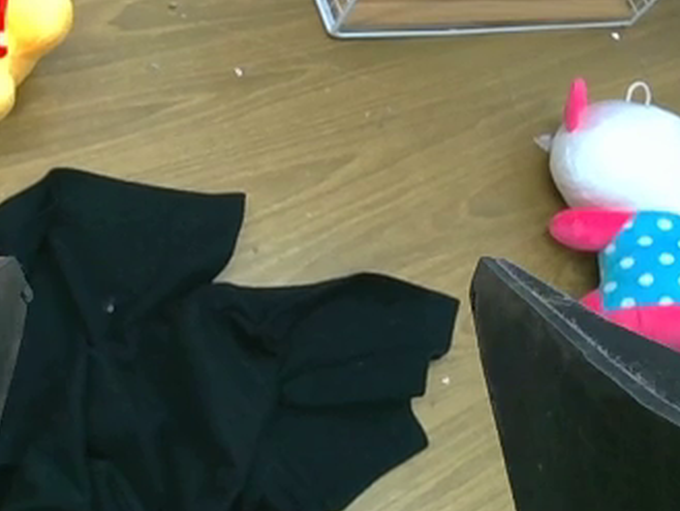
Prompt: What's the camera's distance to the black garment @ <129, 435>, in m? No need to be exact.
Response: I'd estimate 0.39 m.

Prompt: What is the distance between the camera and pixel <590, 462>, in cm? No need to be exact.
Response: I'd estimate 10 cm.

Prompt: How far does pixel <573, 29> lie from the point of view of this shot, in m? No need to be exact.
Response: I'd say 0.70 m.

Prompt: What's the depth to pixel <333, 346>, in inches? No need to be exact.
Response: I'd say 19 in.

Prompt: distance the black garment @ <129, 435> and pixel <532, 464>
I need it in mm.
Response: It's about 301 mm.

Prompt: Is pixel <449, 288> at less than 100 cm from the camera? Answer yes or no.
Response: Yes

